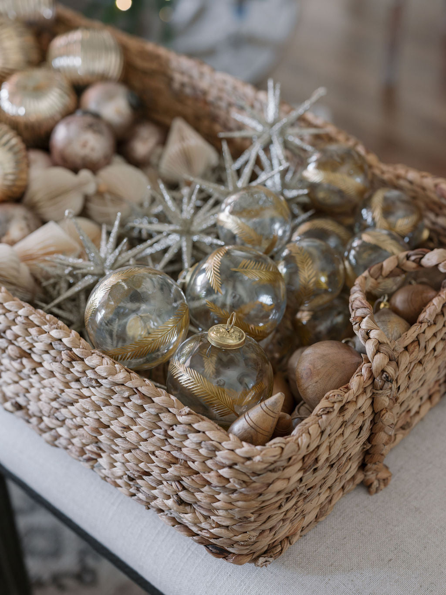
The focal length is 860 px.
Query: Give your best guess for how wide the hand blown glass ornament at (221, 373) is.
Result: 7.6 cm
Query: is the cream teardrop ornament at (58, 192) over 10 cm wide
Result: No
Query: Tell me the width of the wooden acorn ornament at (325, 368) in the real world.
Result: 5.2 cm
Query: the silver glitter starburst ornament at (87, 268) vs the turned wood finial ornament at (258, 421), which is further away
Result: The silver glitter starburst ornament
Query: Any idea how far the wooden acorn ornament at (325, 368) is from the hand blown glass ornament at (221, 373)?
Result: 8.2 cm
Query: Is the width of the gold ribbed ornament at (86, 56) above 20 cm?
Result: No
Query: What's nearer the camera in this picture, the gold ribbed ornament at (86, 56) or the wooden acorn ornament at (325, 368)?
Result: The wooden acorn ornament
